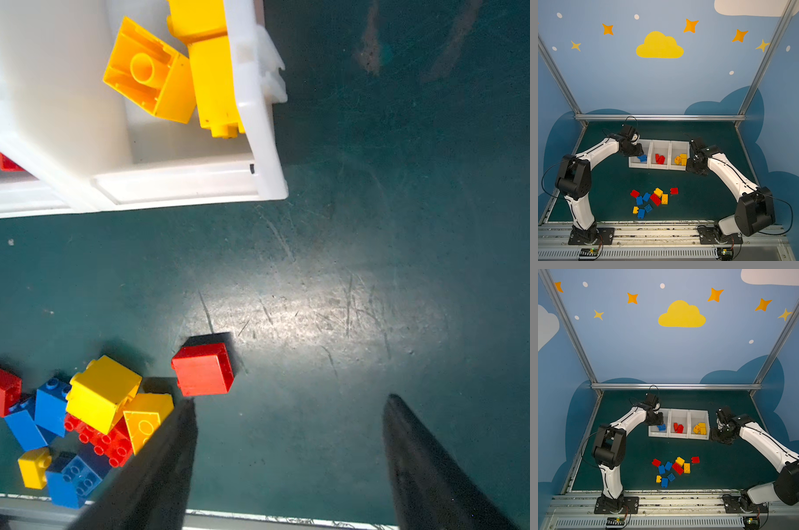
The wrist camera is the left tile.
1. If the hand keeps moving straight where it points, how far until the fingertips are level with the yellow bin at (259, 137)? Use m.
0.074 m.
